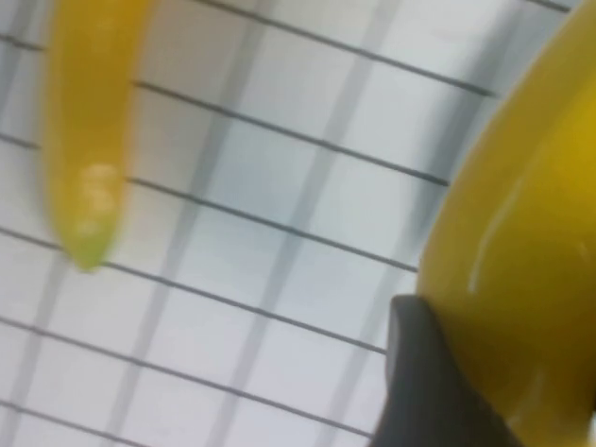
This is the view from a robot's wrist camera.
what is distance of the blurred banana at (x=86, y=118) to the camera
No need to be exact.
0.23 m.
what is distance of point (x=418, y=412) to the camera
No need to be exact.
0.08 m.
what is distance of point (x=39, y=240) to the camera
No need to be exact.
0.25 m.
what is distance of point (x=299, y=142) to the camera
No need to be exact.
0.25 m.
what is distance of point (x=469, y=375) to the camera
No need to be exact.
0.09 m.
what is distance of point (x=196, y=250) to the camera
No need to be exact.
0.25 m.
